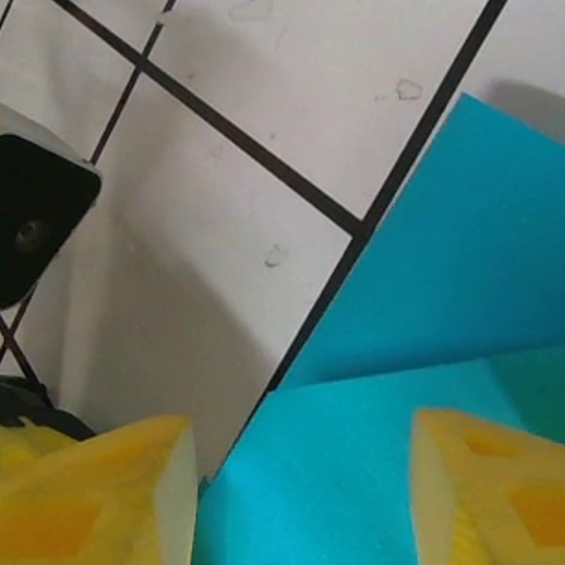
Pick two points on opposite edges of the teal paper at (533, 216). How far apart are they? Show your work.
Actual size ≈ 3.9 cm
Opposite edges: (518, 122), (554, 342)
Apparent size = √((554 − 518)² + (342 − 122)²) = 223 px
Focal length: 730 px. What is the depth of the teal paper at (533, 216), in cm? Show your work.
Distance = focal length × actual size ÷ apparent size = 730 × 3.9 ÷ 223 = 12.8 cm
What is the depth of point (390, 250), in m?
0.14
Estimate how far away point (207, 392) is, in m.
0.17
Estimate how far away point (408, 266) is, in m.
0.14
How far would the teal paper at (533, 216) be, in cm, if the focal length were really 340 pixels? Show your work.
Distance = focal length × actual size ÷ apparent size = 340 × 3.9 ÷ 223 = 5.9 cm
